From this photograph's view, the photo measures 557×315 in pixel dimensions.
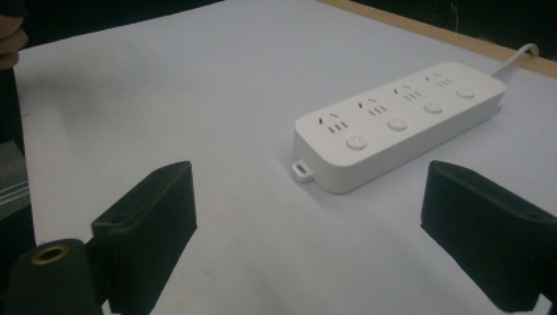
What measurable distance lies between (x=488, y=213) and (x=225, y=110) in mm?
263

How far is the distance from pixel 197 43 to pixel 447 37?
1.198ft

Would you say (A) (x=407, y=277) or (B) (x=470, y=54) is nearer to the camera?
(A) (x=407, y=277)

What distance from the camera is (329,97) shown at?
313 millimetres

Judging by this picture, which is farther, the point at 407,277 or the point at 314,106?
the point at 314,106

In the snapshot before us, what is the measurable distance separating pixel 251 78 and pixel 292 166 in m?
0.17

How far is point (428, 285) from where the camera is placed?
0.17 metres

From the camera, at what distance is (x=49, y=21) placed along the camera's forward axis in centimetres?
47.3

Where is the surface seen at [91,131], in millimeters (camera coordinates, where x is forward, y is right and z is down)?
(285, -188, -26)

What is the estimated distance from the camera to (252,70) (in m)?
0.36

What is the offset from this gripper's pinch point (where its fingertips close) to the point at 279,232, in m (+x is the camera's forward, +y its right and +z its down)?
(0.085, -0.008, 0.046)

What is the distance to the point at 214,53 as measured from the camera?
404mm

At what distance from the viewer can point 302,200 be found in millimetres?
217

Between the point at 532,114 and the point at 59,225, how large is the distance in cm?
42.4

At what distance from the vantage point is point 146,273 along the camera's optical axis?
0.07 metres

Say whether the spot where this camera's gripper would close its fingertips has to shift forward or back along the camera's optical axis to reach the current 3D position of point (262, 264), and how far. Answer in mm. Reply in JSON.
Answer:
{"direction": "forward", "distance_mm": 70}

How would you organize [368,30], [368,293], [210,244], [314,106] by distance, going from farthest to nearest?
[368,30] → [314,106] → [210,244] → [368,293]

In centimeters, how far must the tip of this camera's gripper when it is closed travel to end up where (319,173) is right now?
10.5

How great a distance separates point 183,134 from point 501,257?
259mm

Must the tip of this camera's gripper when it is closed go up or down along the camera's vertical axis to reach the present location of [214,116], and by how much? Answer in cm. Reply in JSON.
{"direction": "up", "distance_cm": 4.9}

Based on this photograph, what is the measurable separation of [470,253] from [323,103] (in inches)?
9.57

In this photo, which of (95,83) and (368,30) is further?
(368,30)

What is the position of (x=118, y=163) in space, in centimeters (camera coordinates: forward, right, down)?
(25.2, -14.1, 0.5)

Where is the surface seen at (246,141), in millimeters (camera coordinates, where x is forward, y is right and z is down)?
(268, -30, -15)

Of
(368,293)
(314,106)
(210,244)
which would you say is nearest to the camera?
(368,293)

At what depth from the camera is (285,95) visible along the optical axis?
0.32 meters

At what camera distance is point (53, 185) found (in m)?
0.23
